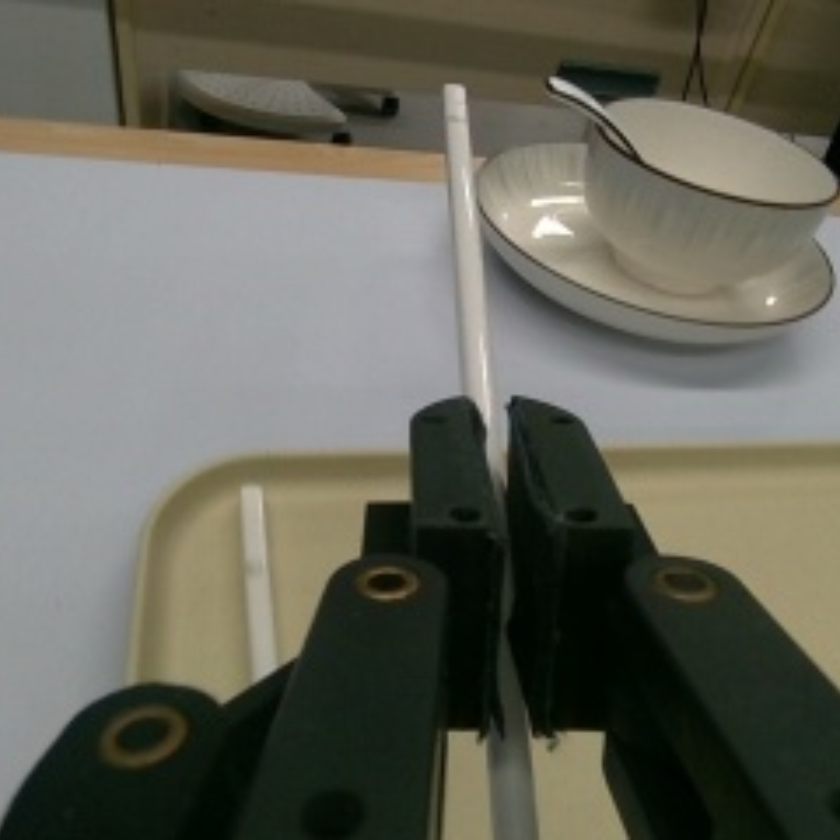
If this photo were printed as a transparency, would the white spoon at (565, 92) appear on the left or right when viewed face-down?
left

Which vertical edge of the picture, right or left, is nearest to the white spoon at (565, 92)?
right

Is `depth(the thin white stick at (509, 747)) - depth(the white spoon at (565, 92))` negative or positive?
negative

